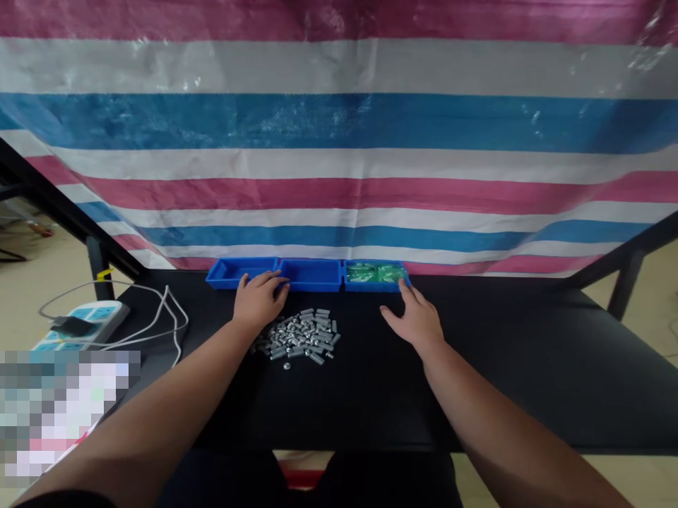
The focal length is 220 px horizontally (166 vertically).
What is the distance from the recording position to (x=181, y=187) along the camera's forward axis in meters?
0.35

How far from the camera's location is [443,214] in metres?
0.42

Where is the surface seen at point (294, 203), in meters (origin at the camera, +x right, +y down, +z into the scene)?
(-0.079, -0.120, 0.395)

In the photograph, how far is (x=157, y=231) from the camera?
1.505 feet

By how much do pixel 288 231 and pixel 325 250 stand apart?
0.345 ft

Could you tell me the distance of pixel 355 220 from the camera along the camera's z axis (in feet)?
1.42

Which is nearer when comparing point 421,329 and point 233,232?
point 421,329

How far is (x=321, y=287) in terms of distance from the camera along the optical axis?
0.48m

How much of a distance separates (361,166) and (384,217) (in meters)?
0.14

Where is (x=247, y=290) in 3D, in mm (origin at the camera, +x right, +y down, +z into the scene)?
(-180, 95, 427)

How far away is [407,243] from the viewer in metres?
0.50

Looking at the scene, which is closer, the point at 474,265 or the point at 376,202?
the point at 376,202

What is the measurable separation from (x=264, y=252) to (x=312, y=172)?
0.29 meters

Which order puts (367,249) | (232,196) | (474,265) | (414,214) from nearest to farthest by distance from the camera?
(232,196)
(414,214)
(367,249)
(474,265)

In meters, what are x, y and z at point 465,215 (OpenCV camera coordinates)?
(0.236, -0.095, 0.419)

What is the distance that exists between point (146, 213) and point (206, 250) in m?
0.15

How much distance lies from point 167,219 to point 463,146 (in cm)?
53.0

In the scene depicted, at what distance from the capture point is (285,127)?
0.950ft

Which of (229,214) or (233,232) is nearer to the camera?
(229,214)

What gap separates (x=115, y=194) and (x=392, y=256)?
55.2cm

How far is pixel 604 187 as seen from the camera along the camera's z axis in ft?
1.29

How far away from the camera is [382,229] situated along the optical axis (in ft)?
1.51

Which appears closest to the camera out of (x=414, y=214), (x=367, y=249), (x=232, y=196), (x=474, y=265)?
(x=232, y=196)
